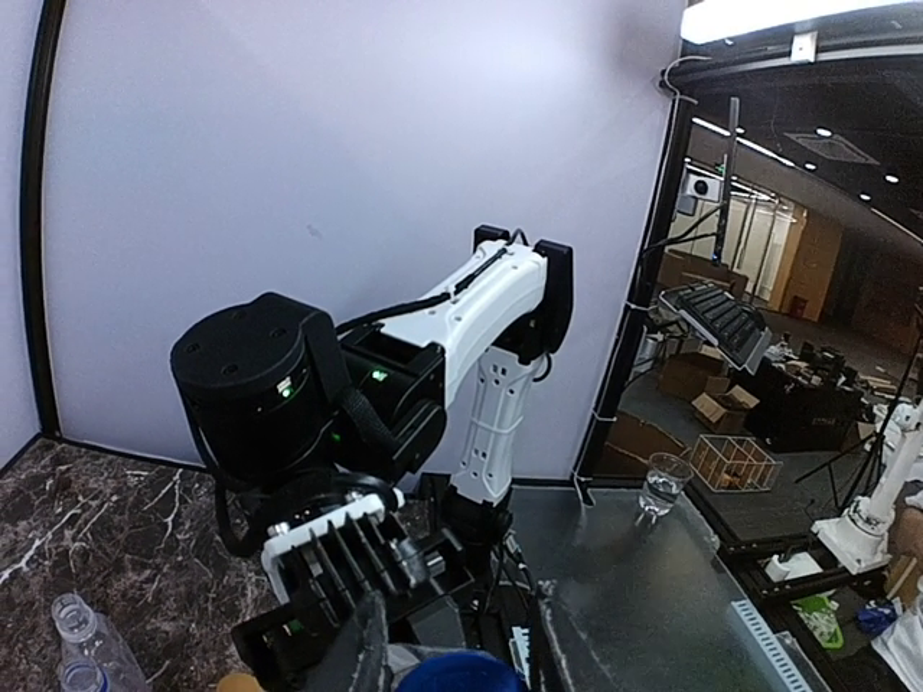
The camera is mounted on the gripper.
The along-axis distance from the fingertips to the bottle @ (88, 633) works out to 0.075 meters.
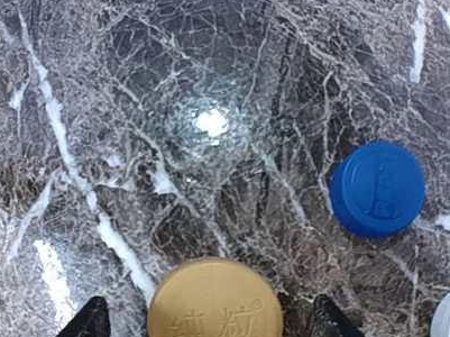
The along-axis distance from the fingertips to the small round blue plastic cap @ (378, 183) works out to 0.028 meters.
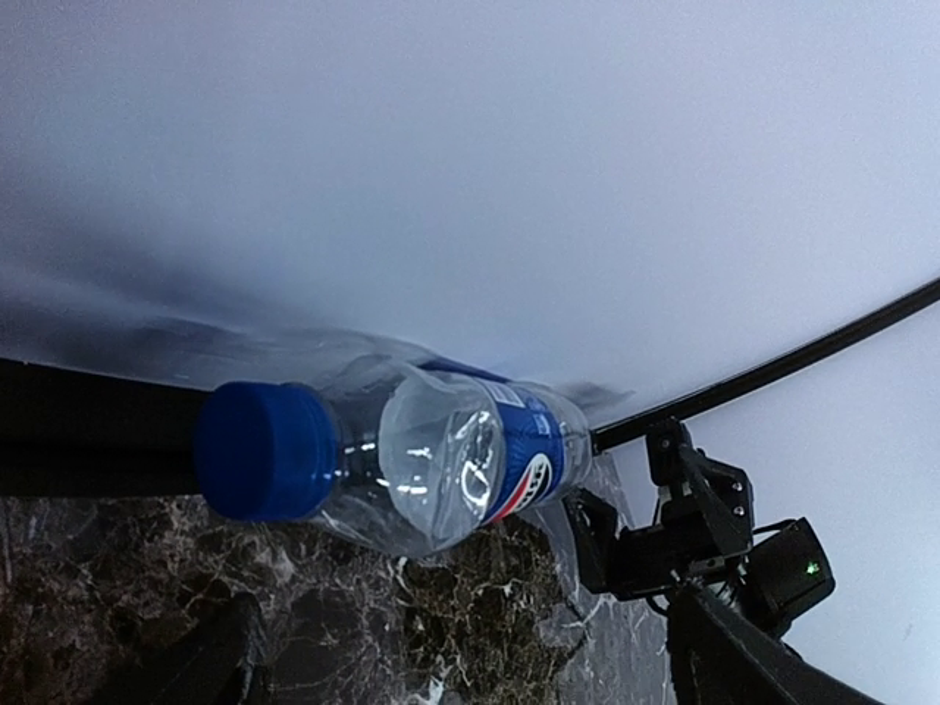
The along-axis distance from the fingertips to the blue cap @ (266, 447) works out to 0.013 meters.
